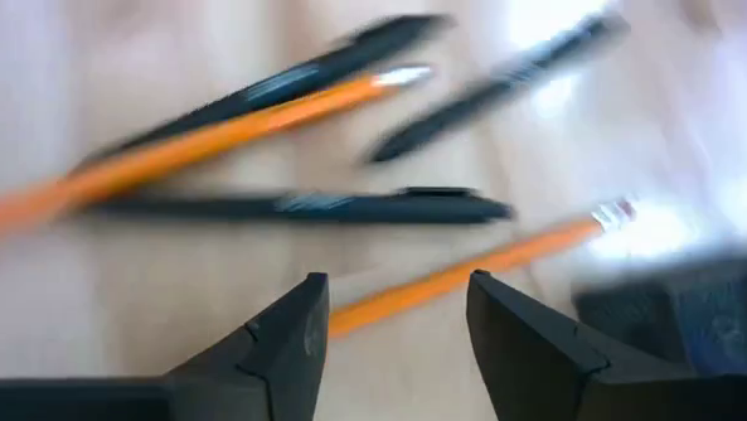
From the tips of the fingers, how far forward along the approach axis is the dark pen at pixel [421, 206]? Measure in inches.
Approx. 1.7 inches

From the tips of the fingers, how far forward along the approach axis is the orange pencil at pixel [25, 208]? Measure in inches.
Approx. 0.4 inches

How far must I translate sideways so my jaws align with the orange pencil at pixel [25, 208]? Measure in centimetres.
10.5 centimetres left

